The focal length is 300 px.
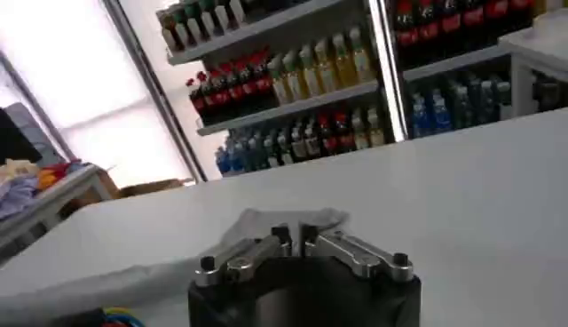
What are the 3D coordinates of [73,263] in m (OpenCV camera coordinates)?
(-0.399, 0.175, 0.542)

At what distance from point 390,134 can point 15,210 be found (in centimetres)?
141.9

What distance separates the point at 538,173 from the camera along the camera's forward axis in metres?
0.345

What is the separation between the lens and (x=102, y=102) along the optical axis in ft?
7.764

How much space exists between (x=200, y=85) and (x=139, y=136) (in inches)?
52.07

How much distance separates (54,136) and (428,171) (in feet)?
10.835

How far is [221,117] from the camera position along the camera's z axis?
1.440 meters

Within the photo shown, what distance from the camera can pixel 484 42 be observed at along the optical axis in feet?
3.395

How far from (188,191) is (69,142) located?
8.986 ft

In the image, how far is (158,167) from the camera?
2577 mm

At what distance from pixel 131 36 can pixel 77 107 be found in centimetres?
164.2

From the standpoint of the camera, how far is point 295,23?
1.451 m

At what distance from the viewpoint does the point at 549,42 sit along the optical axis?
70.6 centimetres

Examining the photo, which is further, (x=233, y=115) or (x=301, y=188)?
(x=233, y=115)

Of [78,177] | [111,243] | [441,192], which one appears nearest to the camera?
[441,192]

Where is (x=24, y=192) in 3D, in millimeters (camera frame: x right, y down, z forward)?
(-980, 86, 1083)

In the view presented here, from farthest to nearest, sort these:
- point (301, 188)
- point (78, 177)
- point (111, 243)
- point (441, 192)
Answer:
point (78, 177) → point (111, 243) → point (301, 188) → point (441, 192)

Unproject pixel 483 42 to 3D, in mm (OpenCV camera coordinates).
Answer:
(698, -452, 1037)

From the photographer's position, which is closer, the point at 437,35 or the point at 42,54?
the point at 437,35

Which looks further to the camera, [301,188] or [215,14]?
[215,14]

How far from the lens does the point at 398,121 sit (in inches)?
44.70

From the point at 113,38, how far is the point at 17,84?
1.111 meters

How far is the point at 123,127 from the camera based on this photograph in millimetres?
2442
